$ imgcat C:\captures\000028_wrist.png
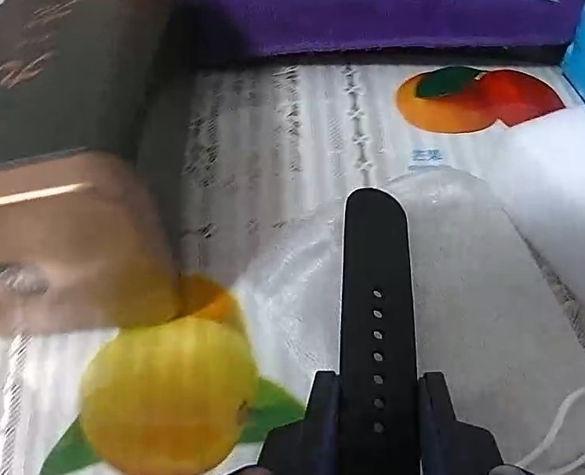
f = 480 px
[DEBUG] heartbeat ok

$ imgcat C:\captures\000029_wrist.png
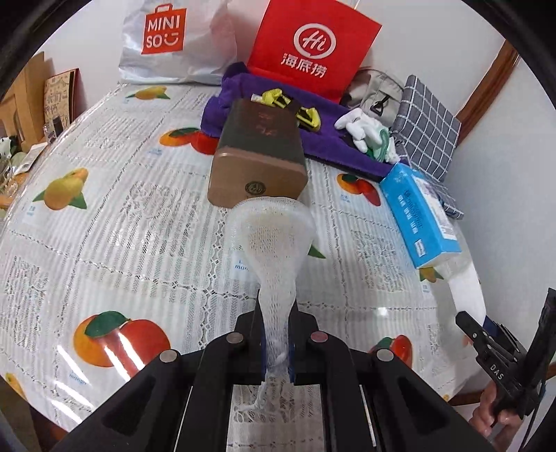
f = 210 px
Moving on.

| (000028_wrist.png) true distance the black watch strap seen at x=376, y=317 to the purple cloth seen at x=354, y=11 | 13 centimetres |
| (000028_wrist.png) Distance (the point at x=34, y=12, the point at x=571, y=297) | 21 centimetres |
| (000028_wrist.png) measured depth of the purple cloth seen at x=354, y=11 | 18 centimetres |
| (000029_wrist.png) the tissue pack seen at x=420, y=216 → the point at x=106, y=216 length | 37 centimetres |
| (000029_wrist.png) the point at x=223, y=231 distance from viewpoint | 19 centimetres |
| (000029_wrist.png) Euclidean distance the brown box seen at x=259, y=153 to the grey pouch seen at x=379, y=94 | 45 centimetres |
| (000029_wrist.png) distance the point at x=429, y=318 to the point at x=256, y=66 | 55 centimetres |
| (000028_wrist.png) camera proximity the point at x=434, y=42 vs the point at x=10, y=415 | the point at x=10, y=415 |
